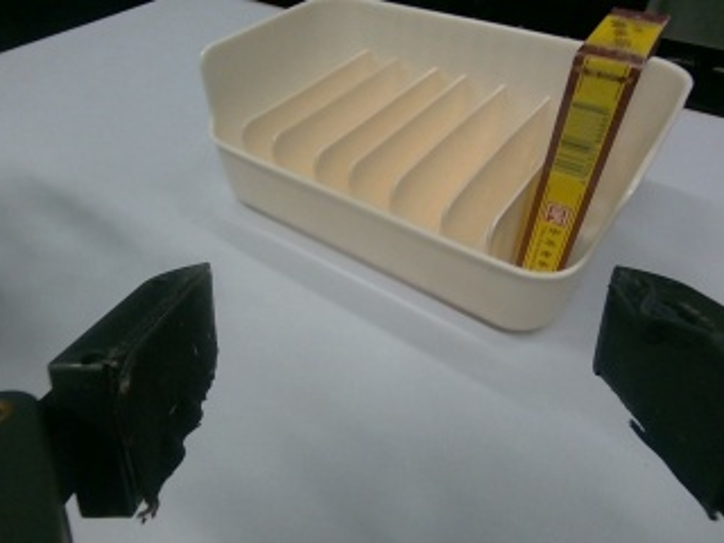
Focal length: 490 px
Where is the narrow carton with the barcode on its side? It is standing in the end slot of the divided organizer.
Compared with the surface at (127, 116), is the box at (587, 145) farther from the camera? no
how far away is the surface at (216, 53) from the camera in this shot
Answer in a sentence. The distance between the lens and the surface at (216, 53) is 28.2 cm.
Please tell me the depth of the surface at (218, 406) as seen from the camera. Answer in a sentence. The distance from the camera to the surface at (218, 406) comes out to 22.3 cm.
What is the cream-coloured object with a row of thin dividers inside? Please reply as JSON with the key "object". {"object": "divided storage tray"}
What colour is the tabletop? White, slightly bluish
